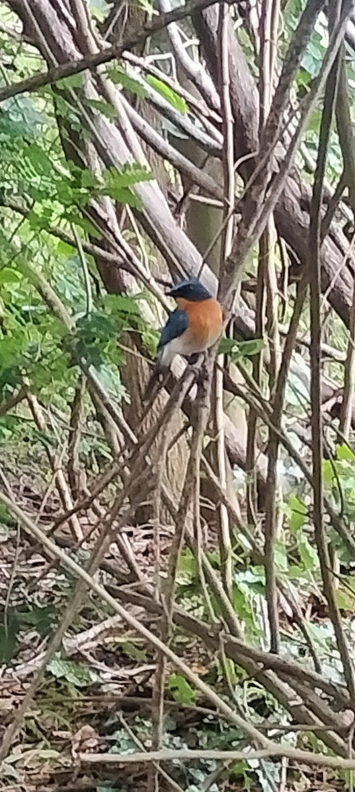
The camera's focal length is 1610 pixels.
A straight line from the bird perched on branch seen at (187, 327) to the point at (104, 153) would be 50 centimetres long.
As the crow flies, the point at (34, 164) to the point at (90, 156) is 38 centimetres.
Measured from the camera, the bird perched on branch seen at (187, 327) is 157 centimetres away.
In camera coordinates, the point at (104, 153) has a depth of 199 centimetres.
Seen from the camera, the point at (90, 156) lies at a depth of 205 centimetres.
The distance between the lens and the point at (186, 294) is 162 centimetres.
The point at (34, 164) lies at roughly 168 centimetres from the camera.
